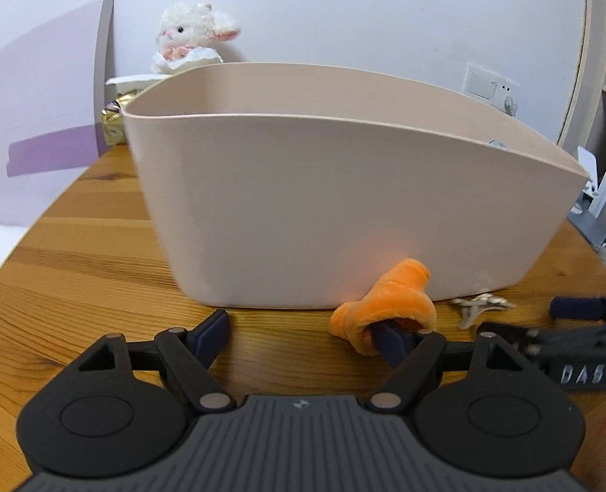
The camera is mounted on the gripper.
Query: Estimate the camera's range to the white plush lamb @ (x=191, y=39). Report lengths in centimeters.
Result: The camera is 37.0 centimeters from the white plush lamb @ (x=191, y=39).
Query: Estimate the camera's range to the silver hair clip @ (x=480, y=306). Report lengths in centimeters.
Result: The camera is 17.6 centimeters from the silver hair clip @ (x=480, y=306).
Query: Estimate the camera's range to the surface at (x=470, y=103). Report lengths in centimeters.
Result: The camera is 25.4 centimeters from the surface at (x=470, y=103).
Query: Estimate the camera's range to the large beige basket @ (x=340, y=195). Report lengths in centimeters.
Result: The camera is 11.2 centimeters from the large beige basket @ (x=340, y=195).
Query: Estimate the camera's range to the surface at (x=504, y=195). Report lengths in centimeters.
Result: The camera is 11.7 centimeters from the surface at (x=504, y=195).
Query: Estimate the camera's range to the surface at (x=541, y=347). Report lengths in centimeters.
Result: The camera is 10.5 centimeters from the surface at (x=541, y=347).
